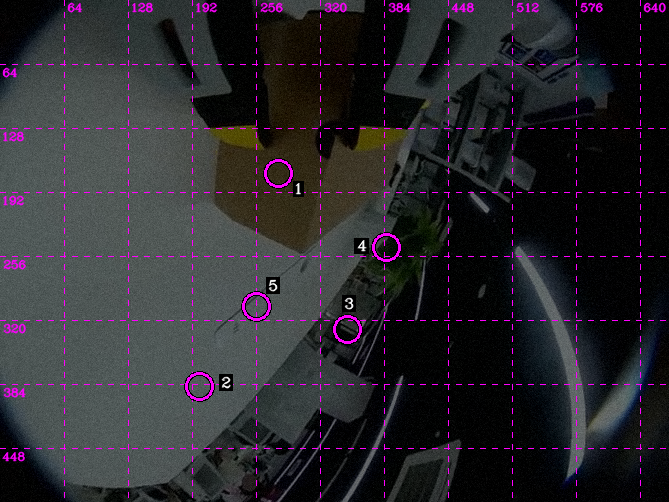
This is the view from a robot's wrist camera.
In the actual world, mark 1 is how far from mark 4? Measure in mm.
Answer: 692 millimeters
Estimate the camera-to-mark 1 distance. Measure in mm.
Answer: 126 millimeters
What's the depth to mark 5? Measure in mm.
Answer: 351 millimeters
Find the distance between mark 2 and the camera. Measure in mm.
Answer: 271 millimeters
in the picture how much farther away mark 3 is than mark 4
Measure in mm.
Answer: 4745 millimeters
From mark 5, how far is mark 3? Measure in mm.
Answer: 5639 millimeters
